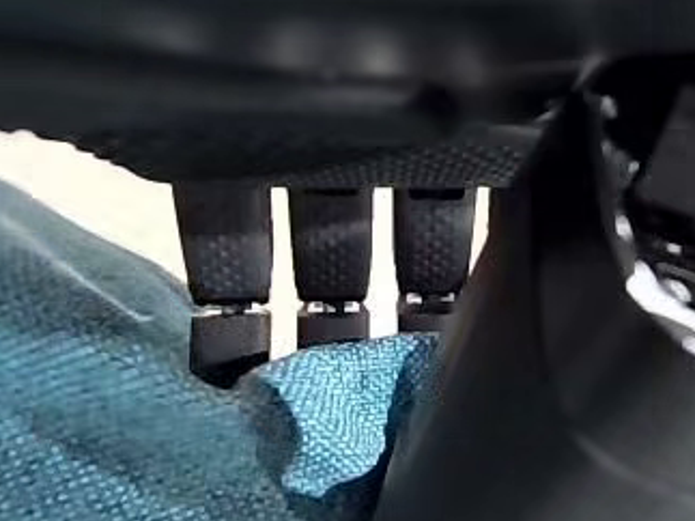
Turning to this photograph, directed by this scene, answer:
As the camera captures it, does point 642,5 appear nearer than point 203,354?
Yes

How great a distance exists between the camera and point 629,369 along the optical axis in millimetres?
63

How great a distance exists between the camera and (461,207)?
0.393ft

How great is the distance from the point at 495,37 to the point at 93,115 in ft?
0.146

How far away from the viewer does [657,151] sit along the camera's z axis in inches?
2.60

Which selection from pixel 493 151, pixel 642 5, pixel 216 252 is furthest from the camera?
pixel 216 252

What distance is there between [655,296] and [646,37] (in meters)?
0.025

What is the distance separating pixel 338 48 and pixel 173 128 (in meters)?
0.023

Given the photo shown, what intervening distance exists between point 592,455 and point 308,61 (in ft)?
0.172

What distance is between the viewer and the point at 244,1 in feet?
0.202

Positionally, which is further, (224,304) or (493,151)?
(224,304)

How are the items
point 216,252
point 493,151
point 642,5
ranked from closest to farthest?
point 642,5 < point 493,151 < point 216,252

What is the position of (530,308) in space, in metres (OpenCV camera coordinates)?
(0.021, 0.005, 0.072)

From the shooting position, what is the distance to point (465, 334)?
86 millimetres

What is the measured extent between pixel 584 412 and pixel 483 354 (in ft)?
0.054

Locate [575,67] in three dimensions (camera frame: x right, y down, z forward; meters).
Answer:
(0.023, -0.019, 0.063)

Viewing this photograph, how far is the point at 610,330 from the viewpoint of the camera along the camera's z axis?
0.064 m

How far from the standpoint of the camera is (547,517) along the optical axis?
0.077m

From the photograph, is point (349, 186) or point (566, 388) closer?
point (566, 388)

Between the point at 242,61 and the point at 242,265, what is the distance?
0.222ft

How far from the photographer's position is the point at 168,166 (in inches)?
3.73

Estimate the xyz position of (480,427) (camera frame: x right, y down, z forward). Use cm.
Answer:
(1.7, 2.2, 8.3)

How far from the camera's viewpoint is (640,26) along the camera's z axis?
0.058 meters
